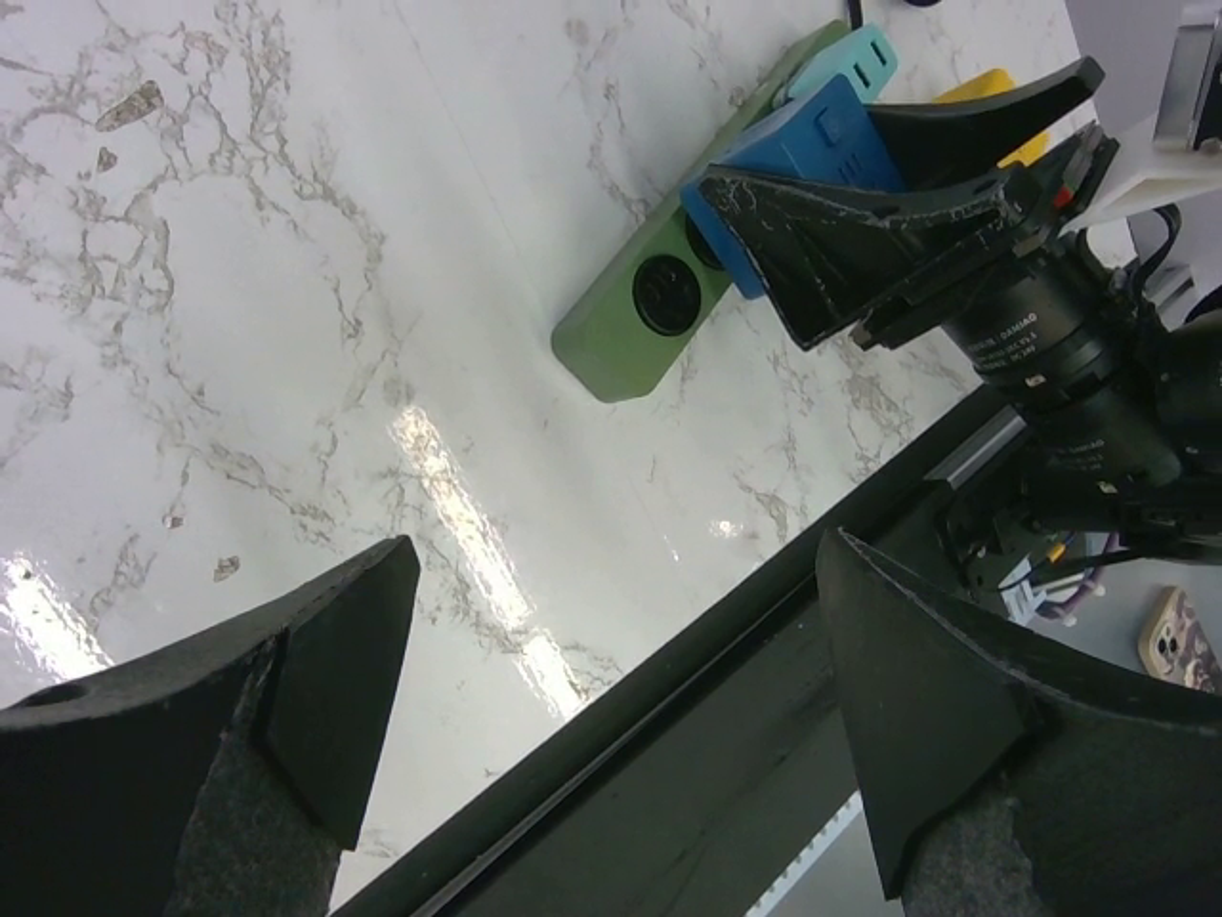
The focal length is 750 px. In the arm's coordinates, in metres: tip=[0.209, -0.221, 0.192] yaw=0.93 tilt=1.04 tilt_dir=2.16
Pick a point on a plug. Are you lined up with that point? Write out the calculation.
Plug: pixel (797, 163)
Spot straight below the gripper: (402, 536)
Offset right in the picture: about 0.120 m
Offset up in the picture: about 0.139 m
Picture right, in the arm's axes = (cos(yaw), sin(yaw)) = (cos(0.93), sin(0.93)) = (0.598, 0.802)
Picture up, in the arm's axes = (-sin(yaw), cos(yaw)) = (-0.802, 0.598)
Move = offset right * picture right + offset up * picture up = 0.120 * (0.598, 0.802) + 0.139 * (-0.802, 0.598) = (-0.040, 0.179) m
Target = tip + move = (0.209, -0.221) + (-0.040, 0.179) = (0.169, -0.042) m
Length of the move = sqrt((-0.040)^2 + 0.179^2) = 0.183 m
Lined up (within 0.02 m)? 0.183 >= 0.02, so no
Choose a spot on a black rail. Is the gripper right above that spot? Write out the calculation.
Black rail: pixel (596, 751)
Spot straight below the gripper: (402, 536)
Offset right in the picture: about 0.096 m
Offset up in the picture: about -0.105 m
Picture right, in the arm's axes = (cos(yaw), sin(yaw)) = (cos(0.93), sin(0.93)) = (0.598, 0.802)
Picture up, in the arm's axes = (-sin(yaw), cos(yaw)) = (-0.802, 0.598)
Move = offset right * picture right + offset up * picture up = 0.096 * (0.598, 0.802) + (-0.105) * (-0.802, 0.598) = (0.142, 0.014) m
Target = tip + move = (0.209, -0.221) + (0.142, 0.014) = (0.351, -0.207) m
Length of the move = sqrt(0.142^2 + 0.014^2) = 0.143 m
Lined up (within 0.02 m)? 0.143 >= 0.02, so no
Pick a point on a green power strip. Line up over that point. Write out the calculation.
Green power strip: pixel (642, 316)
Spot straight below the gripper: (402, 536)
Offset right in the picture: about 0.095 m
Offset up in the picture: about 0.095 m
Picture right, in the arm's axes = (cos(yaw), sin(yaw)) = (cos(0.93), sin(0.93)) = (0.598, 0.802)
Picture up, in the arm's axes = (-sin(yaw), cos(yaw)) = (-0.802, 0.598)
Move = offset right * picture right + offset up * picture up = 0.095 * (0.598, 0.802) + 0.095 * (-0.802, 0.598) = (-0.019, 0.133) m
Target = tip + move = (0.209, -0.221) + (-0.019, 0.133) = (0.190, -0.088) m
Length of the move = sqrt((-0.019)^2 + 0.133^2) = 0.134 m
Lined up before the move (within 0.02 m)? 0.134 >= 0.02, so no
